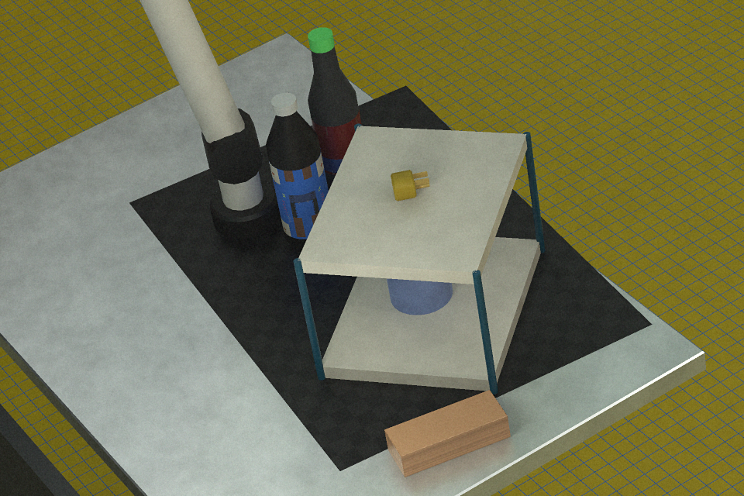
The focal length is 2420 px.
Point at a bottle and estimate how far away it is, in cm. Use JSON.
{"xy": [331, 102], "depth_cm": 293.5}
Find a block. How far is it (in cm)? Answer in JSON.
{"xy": [447, 433], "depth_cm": 262.4}
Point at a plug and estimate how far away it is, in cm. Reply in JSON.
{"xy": [408, 184], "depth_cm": 270.3}
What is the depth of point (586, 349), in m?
2.745
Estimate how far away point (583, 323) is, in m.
2.780
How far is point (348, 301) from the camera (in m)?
2.845
